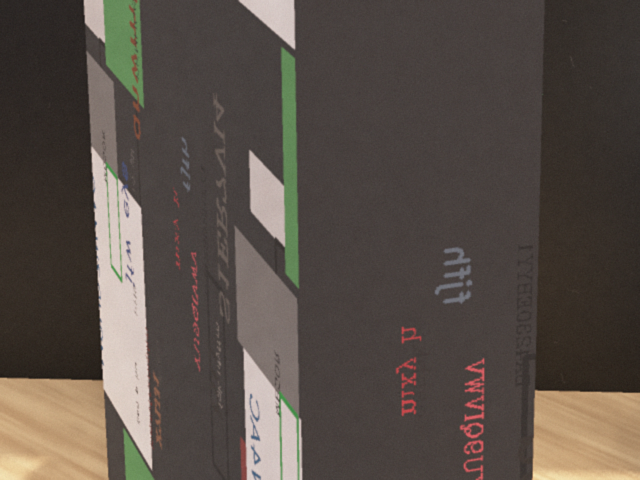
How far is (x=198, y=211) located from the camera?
52.0 cm

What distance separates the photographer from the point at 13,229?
724mm

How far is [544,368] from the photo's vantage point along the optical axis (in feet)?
2.385

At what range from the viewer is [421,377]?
46.8cm

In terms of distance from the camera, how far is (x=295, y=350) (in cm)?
46.0

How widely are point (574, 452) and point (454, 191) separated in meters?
0.250

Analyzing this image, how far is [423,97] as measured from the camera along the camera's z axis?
446 millimetres

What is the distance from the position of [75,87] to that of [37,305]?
0.245 ft

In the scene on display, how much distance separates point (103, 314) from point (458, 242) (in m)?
0.198

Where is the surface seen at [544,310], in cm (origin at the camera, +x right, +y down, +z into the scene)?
(7.0, 2.2, 72.0)

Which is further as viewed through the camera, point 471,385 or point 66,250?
point 66,250

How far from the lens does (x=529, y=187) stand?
46.1cm

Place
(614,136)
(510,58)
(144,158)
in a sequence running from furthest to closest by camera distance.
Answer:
(614,136), (144,158), (510,58)

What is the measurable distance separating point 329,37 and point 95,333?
12.43 inches

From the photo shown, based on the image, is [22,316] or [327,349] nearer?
[327,349]

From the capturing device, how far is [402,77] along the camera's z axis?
44.3 centimetres

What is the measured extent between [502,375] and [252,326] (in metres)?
0.055

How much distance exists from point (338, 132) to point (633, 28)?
0.261 m

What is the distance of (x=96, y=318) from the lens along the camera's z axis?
28.86 inches

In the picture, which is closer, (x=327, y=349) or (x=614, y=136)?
(x=327, y=349)

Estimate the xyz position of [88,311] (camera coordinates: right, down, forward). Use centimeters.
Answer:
(-7.4, 2.3, 73.2)

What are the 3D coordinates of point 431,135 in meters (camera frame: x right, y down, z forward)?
(0.022, -0.020, 0.450)

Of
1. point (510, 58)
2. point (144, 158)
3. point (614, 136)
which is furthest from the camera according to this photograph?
point (614, 136)
